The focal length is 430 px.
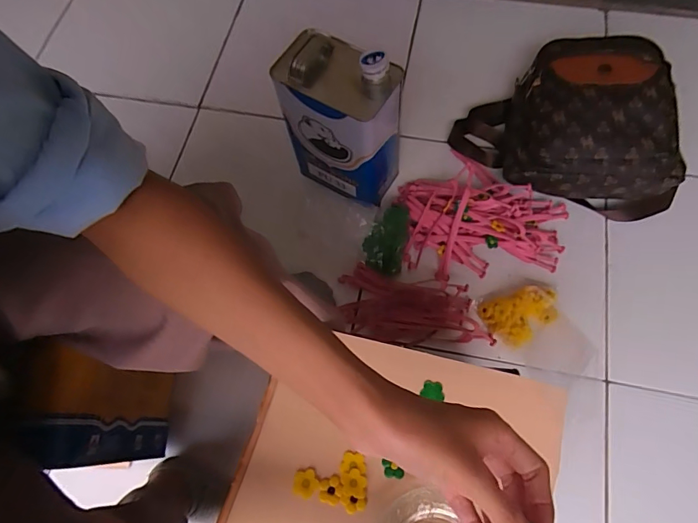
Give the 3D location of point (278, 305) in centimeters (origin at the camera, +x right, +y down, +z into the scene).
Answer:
(-4.2, 2.6, 26.2)

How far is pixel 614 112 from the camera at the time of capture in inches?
24.72

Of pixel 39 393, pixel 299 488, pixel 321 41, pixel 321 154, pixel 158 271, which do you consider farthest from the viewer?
pixel 321 154

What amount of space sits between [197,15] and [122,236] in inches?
40.61

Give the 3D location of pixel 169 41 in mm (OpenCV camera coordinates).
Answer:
(-463, -569, 1148)

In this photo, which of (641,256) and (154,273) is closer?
(154,273)

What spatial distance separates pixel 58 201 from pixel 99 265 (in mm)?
106

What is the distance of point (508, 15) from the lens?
36.27 inches

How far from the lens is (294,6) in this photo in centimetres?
96.4

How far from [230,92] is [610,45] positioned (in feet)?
2.572

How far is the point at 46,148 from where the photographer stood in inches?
8.91

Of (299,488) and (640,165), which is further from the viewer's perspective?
(640,165)

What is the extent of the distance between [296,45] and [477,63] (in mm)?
566

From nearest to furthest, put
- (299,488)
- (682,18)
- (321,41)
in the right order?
(299,488) → (321,41) → (682,18)

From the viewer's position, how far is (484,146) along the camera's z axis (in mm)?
784

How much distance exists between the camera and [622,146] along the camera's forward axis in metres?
0.619

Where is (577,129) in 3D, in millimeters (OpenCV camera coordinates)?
(343, -198, 637)

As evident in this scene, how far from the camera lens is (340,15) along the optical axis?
0.979 m

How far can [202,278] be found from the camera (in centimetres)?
26.7

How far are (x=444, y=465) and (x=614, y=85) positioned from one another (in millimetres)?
661

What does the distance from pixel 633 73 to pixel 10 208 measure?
77.1 centimetres

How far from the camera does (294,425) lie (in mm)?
423
